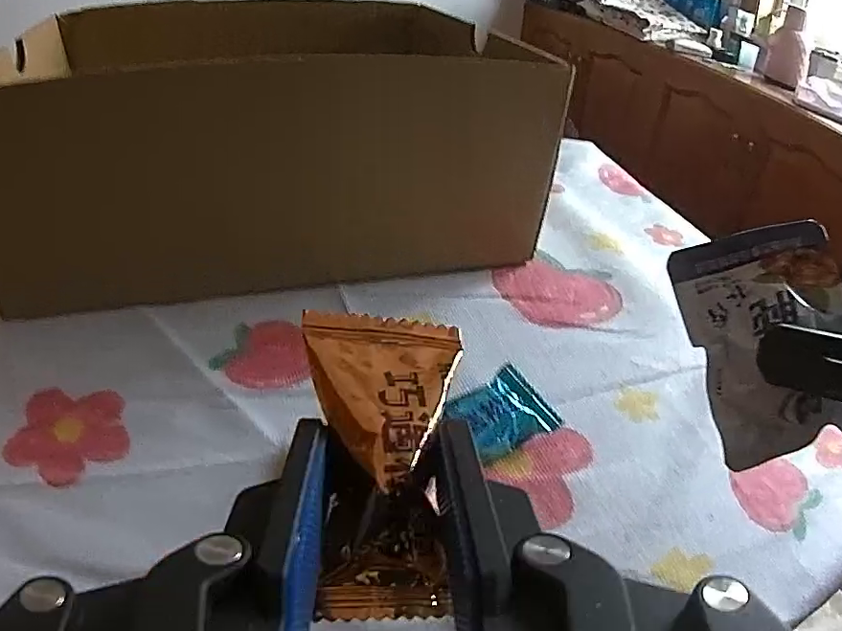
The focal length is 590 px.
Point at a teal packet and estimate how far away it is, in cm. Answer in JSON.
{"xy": [507, 413], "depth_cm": 22.5}
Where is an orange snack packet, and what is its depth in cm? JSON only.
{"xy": [379, 374], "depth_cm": 12.2}
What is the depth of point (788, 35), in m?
1.25
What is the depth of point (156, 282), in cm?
27.4
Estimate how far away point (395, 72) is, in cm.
24.9
